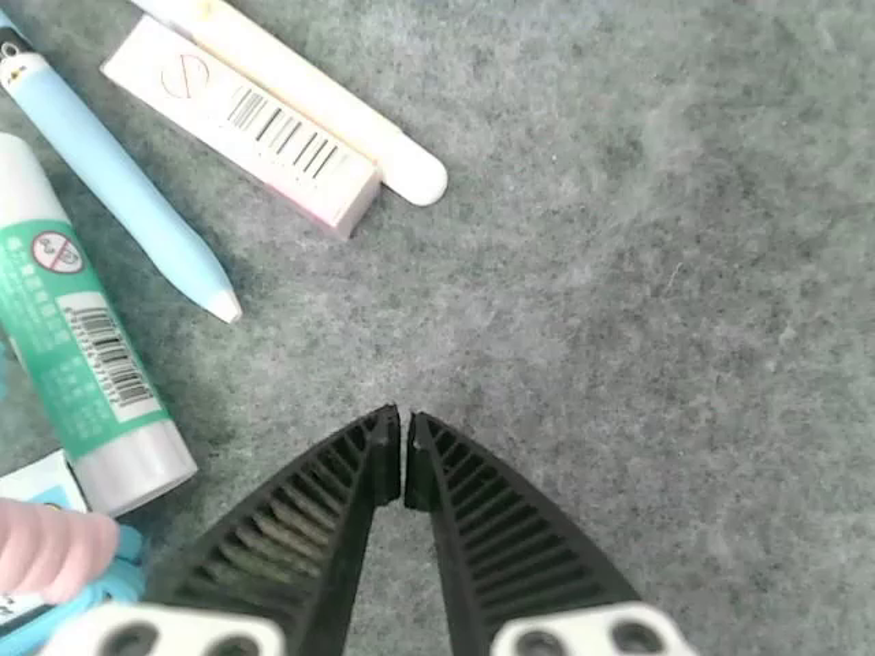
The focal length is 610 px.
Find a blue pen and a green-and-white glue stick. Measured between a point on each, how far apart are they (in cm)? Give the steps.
Blue pen: at (123, 193), depth ≈ 13.2 cm
Green-and-white glue stick: at (77, 349), depth ≈ 12.0 cm
Difference across the image ≈ 3.3 cm
Depth difference = 13.2 - 12.0 = 1.2 cm
Distance = √(difference across the image² + depth difference²) = √(3.3² + 1.2²) = 3.5 cm
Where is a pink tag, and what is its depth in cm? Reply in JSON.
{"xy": [48, 547], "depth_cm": 10.1}
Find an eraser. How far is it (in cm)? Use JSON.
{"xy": [239, 120], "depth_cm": 12.7}
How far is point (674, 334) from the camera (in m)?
0.137
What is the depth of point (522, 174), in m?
0.141
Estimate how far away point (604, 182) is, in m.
0.140
